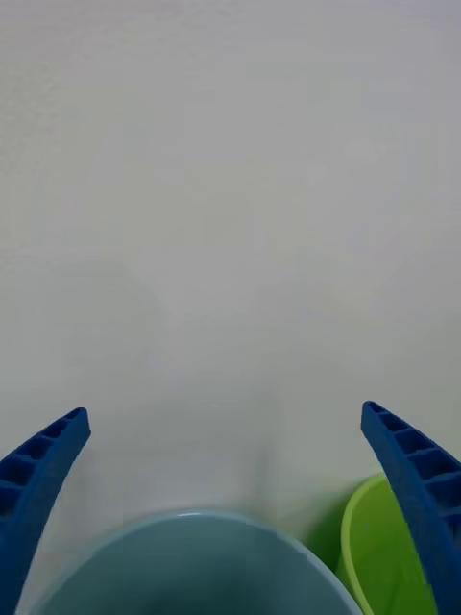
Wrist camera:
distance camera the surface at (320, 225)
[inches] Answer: 7.9 inches.
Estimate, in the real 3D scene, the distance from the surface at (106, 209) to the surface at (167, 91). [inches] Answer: Estimated: 2.3 inches.
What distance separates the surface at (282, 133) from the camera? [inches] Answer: Approximately 7.1 inches.
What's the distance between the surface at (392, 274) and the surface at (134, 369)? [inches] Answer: About 6.2 inches apart.
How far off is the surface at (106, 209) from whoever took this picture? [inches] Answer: The depth is 6.7 inches.
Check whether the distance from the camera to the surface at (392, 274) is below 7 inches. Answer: nope
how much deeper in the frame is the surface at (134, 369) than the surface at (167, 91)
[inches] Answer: Approximately 1.4 inches.
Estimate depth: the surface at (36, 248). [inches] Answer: Close to 6.7 inches.
